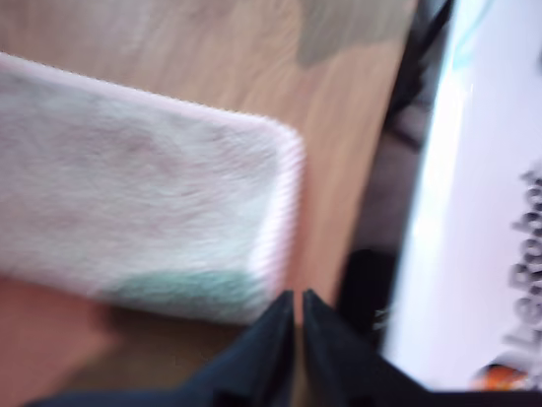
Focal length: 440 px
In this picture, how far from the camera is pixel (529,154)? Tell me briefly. Pixel (529,154) has a depth from the camera of 0.281 metres.
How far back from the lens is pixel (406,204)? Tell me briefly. Along the camera's viewing axis, pixel (406,204) is 0.277 metres out.
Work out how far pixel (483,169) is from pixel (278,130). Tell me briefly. The distance separating pixel (483,169) and pixel (278,130) is roughly 0.132 metres.
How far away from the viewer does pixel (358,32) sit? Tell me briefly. The picture puts pixel (358,32) at a depth of 0.329 metres.
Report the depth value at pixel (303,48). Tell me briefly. The camera sees pixel (303,48) at a depth of 0.322 metres.
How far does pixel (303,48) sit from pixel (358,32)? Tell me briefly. Between pixel (358,32) and pixel (303,48), the distance is 0.045 metres.
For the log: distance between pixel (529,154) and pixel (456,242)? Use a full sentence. A string stretched from pixel (529,154) to pixel (456,242) would measure 0.082 metres.
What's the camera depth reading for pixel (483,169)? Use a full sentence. The estimated depth of pixel (483,169) from the camera is 0.279 metres.
